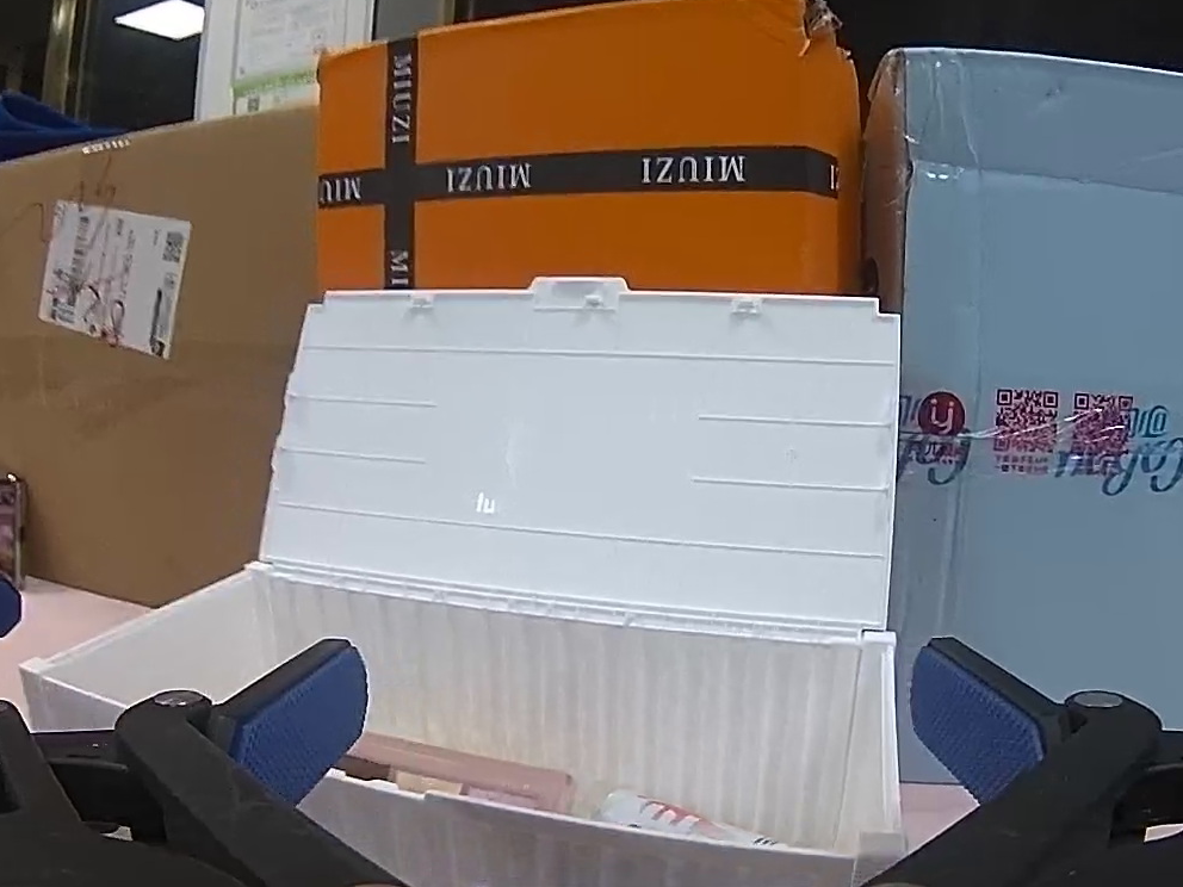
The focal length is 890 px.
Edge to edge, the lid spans 103mm.
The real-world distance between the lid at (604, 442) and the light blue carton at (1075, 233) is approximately 183mm.
